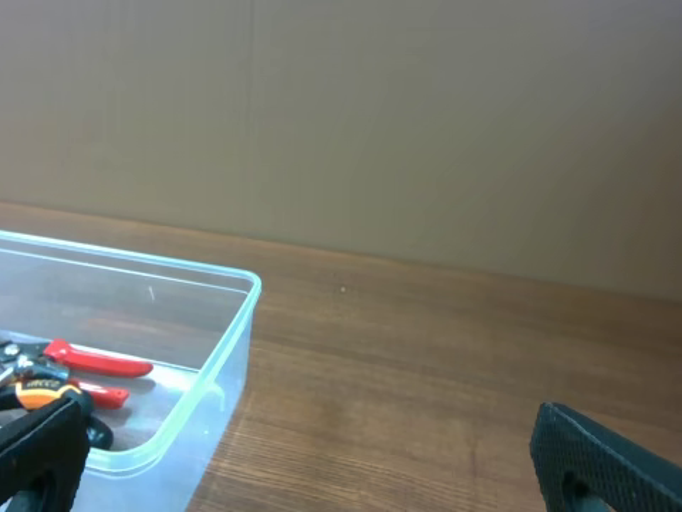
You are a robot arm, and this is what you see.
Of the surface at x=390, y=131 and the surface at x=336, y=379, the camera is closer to the surface at x=336, y=379.
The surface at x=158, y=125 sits 24.0 inches from the camera.
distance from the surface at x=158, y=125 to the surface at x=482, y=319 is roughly 18.9 inches
